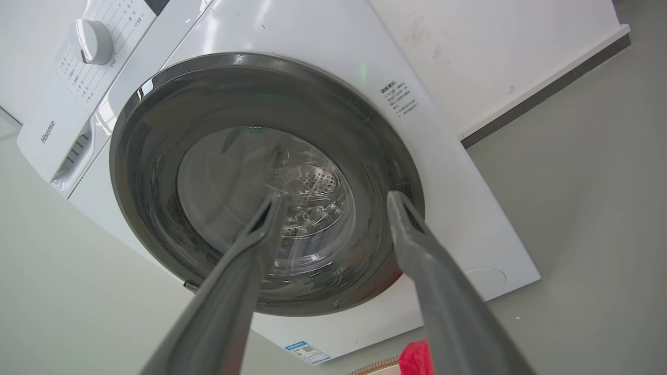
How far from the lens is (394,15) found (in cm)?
74.8

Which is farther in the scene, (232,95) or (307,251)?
(307,251)

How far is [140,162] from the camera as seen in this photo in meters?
0.380

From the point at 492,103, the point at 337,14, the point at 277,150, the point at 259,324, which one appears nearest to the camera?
the point at 337,14

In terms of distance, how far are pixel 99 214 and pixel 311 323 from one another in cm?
50.4

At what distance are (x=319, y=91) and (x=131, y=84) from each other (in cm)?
28.7

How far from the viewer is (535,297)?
49.6 centimetres

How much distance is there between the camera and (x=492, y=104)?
2.801ft

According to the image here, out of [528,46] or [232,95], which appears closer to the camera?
[232,95]

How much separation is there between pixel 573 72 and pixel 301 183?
92.5 cm

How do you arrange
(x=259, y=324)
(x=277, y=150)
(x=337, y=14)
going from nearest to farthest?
(x=337, y=14) < (x=277, y=150) < (x=259, y=324)

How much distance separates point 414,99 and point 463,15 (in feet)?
2.034

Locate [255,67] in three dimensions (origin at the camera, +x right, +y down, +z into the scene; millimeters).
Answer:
(-84, -131, 287)

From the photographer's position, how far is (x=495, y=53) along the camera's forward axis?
0.771m

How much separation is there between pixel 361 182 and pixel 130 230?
449 millimetres

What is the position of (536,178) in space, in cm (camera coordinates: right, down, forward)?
(55.0, -1.8, 67.7)

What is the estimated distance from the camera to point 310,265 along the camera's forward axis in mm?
507

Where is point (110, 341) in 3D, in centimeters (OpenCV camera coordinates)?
(-97.0, 69.0, 109.1)

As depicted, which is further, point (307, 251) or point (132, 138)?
point (307, 251)

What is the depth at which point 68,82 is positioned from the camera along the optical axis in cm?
37.7

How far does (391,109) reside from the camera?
0.335 m

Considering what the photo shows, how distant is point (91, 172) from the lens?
0.444m

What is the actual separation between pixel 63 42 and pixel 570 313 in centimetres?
93.0
